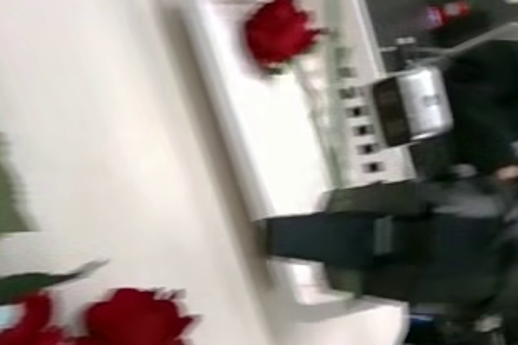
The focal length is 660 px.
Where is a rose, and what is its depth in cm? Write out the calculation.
Location: (280, 29)
Edges: (250, 54), (305, 11)
Apparent span = √((305 - 250)² + (54 - 11)²) = 70 px
Real span ≈ 7.6 cm
Distance from the camera = focal length · real span / apparent span = 660 · 7.6 / 70 = 71.7 cm
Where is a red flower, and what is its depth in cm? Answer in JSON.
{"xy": [125, 335], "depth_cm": 41.5}
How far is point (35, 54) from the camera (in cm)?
45.5
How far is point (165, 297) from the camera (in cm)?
44.4
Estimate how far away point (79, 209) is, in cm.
46.2
